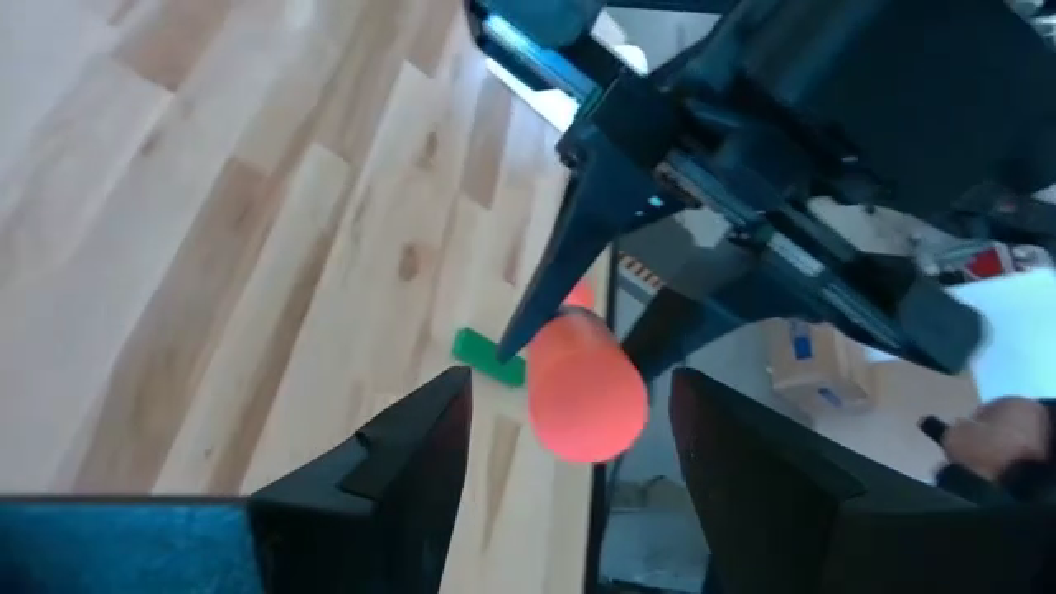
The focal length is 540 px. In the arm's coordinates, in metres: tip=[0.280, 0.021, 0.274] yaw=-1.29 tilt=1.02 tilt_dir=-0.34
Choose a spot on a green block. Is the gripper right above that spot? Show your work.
Green block: pixel (474, 348)
Where the gripper would land: (198, 487)
Gap right in the picture ≈ 0.184 m
Gap up in the picture ≈ 0.125 m
Picture right, in the arm's axes = (cos(yaw), sin(yaw)) = (cos(-1.29), sin(-1.29)) = (0.277, -0.961)
Picture up, in the arm's axes = (-sin(yaw), cos(yaw)) = (0.961, 0.277)
Move = gap right · picture right + gap up · picture up = 0.184 · (0.277, -0.961) + 0.125 · (0.961, 0.277) = (0.171, -0.142) m
New position = tip + move = (0.280, 0.021) + (0.171, -0.142) = (0.451, -0.121) m
Distance to move = √(0.171² + (-0.142)²) = 0.222 m
Lined up (within 0.02 m)? 0.222 ≥ 0.02, so no
